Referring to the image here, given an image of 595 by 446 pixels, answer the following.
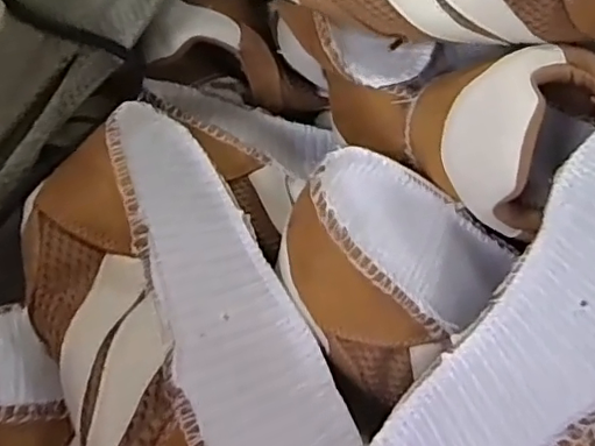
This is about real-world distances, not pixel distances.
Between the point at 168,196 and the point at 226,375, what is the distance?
0.082 metres

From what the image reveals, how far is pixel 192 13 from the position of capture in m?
0.364

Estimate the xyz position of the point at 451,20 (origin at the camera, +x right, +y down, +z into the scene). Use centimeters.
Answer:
(6.4, -8.5, 25.7)

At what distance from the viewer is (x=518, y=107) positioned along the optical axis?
24.5 centimetres

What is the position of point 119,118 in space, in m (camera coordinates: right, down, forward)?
(-0.075, -0.047, 0.285)

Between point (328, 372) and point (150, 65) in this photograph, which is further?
point (150, 65)

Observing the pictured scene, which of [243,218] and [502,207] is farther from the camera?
[243,218]

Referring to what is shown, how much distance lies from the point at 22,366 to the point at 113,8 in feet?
0.531

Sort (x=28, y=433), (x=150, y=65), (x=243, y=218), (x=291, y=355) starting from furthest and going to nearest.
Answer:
(x=150, y=65)
(x=243, y=218)
(x=291, y=355)
(x=28, y=433)

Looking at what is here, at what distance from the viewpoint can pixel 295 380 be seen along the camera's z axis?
269mm

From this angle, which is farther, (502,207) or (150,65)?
(150,65)

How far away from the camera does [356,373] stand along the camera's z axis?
279mm

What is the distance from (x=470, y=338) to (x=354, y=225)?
63 mm

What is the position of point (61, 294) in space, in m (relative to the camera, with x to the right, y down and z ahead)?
(-0.086, 0.024, 0.261)

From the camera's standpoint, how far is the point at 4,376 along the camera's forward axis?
0.256m

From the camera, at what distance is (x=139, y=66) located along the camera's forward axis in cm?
37.8

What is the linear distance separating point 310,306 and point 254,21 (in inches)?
7.11

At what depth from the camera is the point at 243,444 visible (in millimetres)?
239

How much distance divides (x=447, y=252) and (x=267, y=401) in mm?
97

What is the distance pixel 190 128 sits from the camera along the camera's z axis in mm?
326

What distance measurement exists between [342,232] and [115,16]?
158 millimetres

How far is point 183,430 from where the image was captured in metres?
0.218

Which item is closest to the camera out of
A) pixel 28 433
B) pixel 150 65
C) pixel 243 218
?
pixel 28 433
